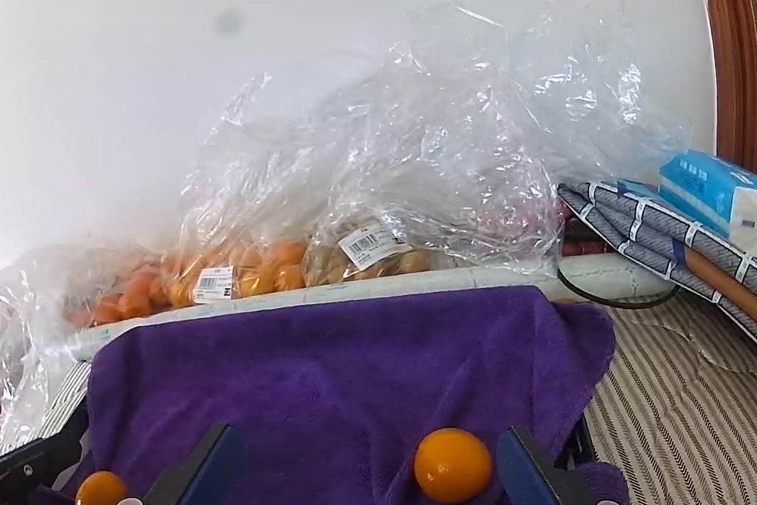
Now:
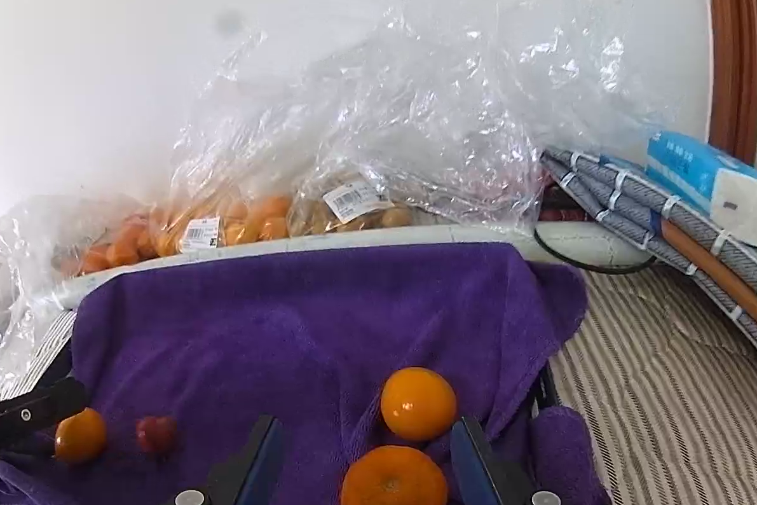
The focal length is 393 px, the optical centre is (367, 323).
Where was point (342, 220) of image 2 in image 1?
[360, 267]
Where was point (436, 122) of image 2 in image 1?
[449, 159]
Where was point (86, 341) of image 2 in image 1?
[102, 398]
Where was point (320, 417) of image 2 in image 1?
[351, 480]
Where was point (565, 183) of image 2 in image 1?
[584, 215]
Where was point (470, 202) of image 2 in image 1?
[490, 243]
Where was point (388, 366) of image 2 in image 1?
[419, 422]
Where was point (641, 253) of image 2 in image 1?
[664, 283]
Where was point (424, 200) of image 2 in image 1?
[443, 243]
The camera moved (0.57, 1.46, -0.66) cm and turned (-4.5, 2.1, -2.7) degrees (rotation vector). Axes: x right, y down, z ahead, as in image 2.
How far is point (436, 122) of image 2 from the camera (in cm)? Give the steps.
Match in image 1: (449, 159)
Lens distortion: too large to triangulate
Depth ≈ 29.3 cm
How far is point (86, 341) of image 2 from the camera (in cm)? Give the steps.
Match in image 1: (102, 398)
Lens distortion: too large to triangulate
Depth ≈ 25.4 cm
